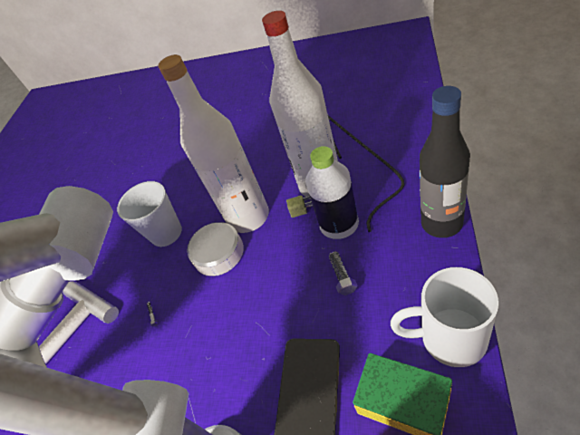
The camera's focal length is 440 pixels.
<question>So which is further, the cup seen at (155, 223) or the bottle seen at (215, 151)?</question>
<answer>the cup</answer>
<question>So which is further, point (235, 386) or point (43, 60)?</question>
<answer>point (43, 60)</answer>
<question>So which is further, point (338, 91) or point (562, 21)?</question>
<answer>point (562, 21)</answer>
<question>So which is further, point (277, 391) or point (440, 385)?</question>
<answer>point (277, 391)</answer>
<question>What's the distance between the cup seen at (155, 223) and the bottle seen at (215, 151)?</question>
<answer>18.4cm</answer>
